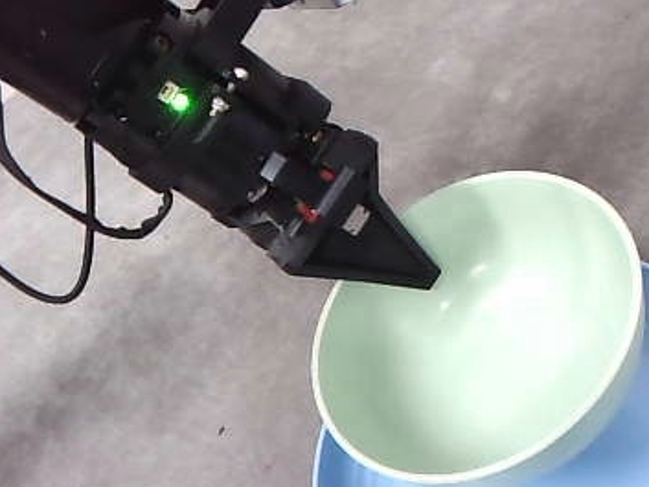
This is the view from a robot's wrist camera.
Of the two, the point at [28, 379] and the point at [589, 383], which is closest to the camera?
point at [589, 383]
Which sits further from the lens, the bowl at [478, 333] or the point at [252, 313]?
point at [252, 313]
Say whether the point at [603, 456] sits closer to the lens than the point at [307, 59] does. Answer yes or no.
Yes
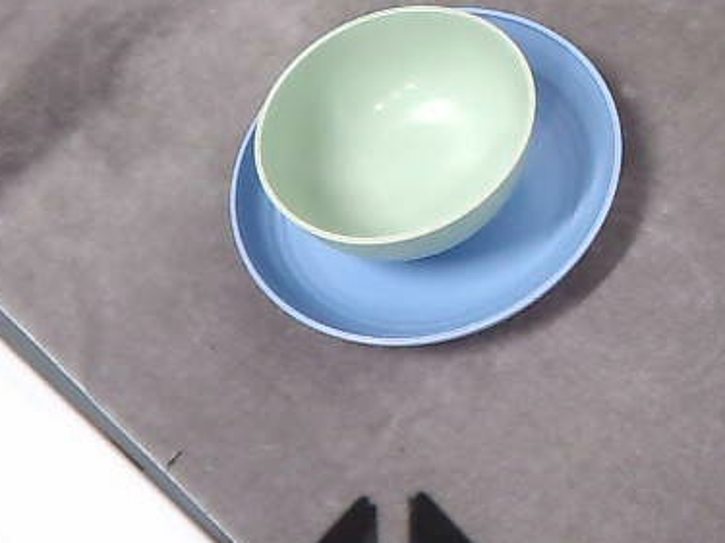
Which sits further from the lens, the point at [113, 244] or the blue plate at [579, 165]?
point at [113, 244]
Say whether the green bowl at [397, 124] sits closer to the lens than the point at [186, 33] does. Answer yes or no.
Yes
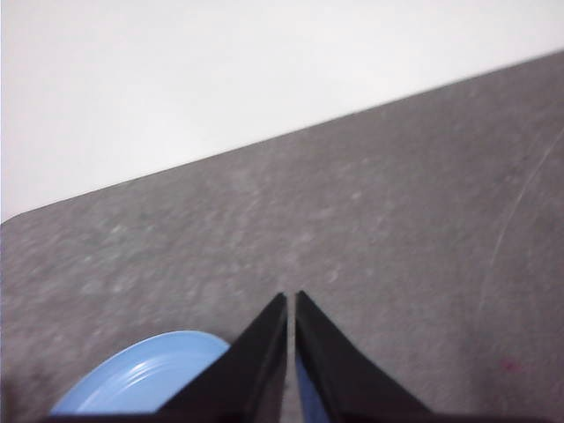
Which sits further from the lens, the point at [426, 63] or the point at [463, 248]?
point at [426, 63]
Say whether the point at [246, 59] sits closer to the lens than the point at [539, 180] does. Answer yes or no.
No
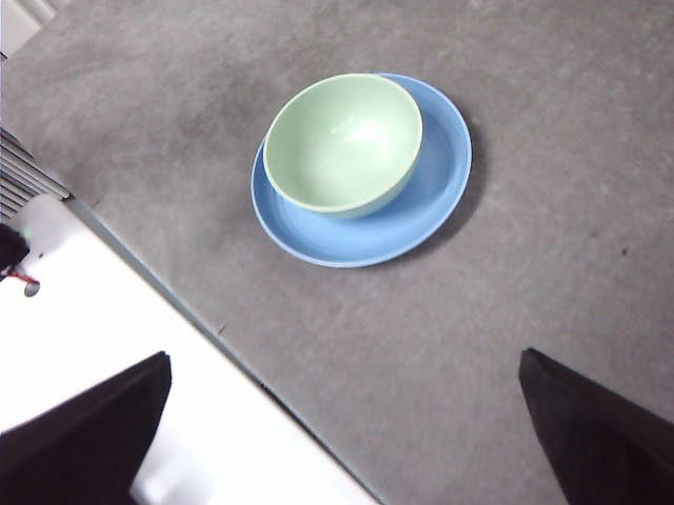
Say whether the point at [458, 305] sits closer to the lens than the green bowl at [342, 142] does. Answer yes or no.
Yes
